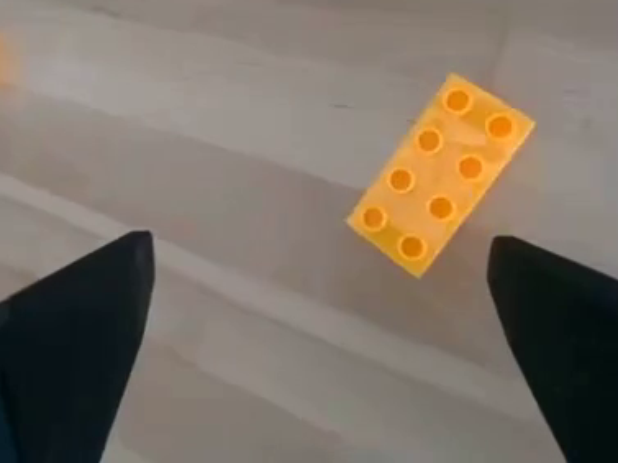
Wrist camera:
### Please report the distance between the fingertips and the yellow eight-stud block at (x=443, y=174).
A. 3.0 centimeters
B. 14.6 centimeters
C. 8.6 centimeters
D. 5.1 centimeters
C

